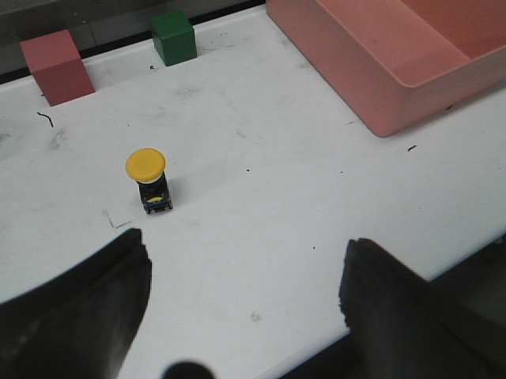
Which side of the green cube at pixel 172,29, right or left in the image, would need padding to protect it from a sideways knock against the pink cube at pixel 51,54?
Left

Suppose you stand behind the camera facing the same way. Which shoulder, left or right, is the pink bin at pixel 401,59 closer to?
Right

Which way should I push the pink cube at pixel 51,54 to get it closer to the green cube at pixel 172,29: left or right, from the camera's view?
Right

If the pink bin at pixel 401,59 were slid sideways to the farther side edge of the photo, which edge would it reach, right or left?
Left

